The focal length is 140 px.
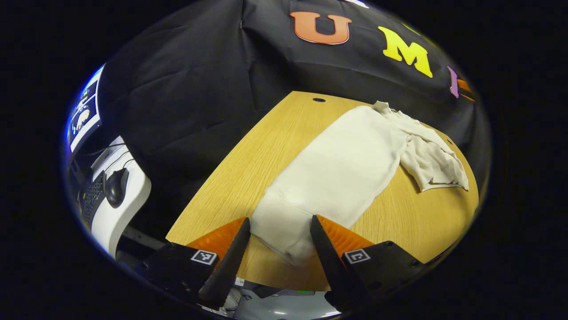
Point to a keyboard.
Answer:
[91, 199]

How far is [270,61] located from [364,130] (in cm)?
60.1

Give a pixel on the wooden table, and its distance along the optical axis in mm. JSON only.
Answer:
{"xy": [248, 169], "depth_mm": 202}

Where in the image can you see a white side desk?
(133, 199)

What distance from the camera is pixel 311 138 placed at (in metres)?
0.270

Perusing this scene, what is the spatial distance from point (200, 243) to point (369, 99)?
795mm

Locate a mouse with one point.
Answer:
(116, 186)

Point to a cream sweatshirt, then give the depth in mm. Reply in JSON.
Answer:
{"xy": [345, 164], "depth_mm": 202}

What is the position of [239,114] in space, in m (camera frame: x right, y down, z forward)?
(-0.219, -0.282, 0.667)

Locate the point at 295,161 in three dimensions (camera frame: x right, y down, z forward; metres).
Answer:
(0.019, -0.002, 0.207)

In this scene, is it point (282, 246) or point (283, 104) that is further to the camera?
point (283, 104)

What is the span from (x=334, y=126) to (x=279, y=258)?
0.289m

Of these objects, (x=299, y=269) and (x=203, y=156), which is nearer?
(x=299, y=269)

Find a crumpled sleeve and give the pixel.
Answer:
(432, 162)

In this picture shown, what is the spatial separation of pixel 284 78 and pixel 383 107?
0.502 meters

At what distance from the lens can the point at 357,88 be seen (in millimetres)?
520

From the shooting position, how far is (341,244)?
0.082 meters

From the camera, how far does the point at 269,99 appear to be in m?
0.708

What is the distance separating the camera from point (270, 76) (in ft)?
1.972

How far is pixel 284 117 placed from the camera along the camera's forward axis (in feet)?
1.147

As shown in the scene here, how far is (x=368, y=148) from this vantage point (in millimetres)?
234

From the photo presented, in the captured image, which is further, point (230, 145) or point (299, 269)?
point (230, 145)

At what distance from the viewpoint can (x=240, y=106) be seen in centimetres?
63.9
